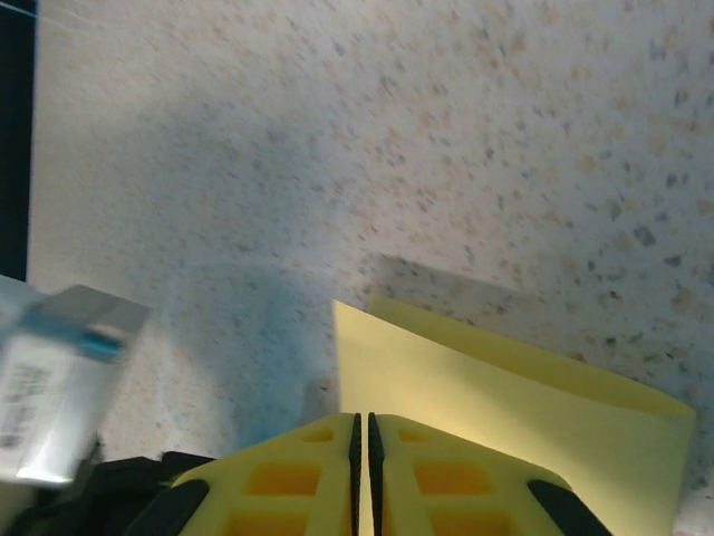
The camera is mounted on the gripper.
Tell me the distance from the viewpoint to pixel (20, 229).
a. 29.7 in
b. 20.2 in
b
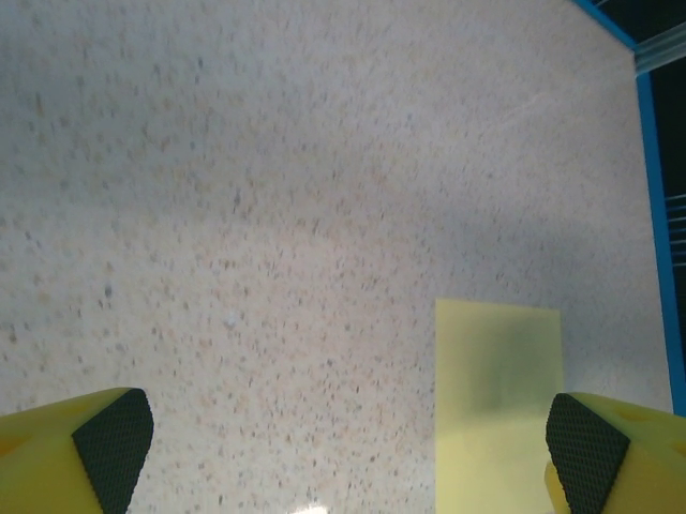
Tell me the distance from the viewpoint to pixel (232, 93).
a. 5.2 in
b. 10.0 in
b
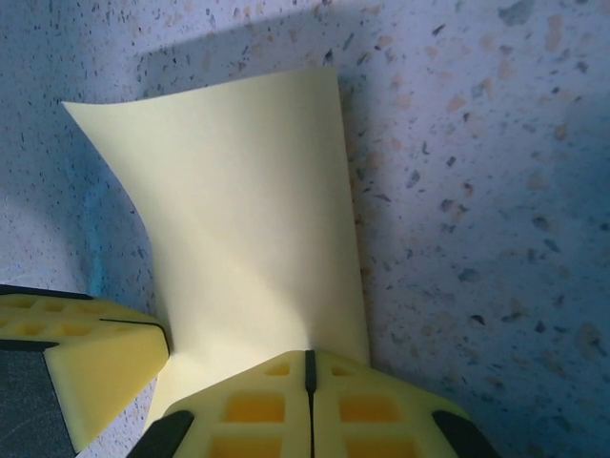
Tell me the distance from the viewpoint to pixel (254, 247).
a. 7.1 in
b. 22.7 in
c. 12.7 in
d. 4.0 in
d
